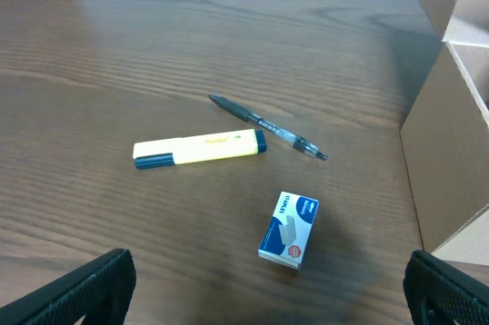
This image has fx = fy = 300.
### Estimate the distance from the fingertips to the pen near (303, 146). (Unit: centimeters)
About 19.1 cm.

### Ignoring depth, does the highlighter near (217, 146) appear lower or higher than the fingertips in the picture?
Higher.

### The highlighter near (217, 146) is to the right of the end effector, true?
Nope

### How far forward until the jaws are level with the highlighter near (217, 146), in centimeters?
Roughly 17.3 cm.

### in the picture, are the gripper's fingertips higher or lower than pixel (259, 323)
Higher.

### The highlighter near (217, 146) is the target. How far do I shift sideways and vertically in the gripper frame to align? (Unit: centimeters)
4.4 cm to the left, 3.2 cm down.

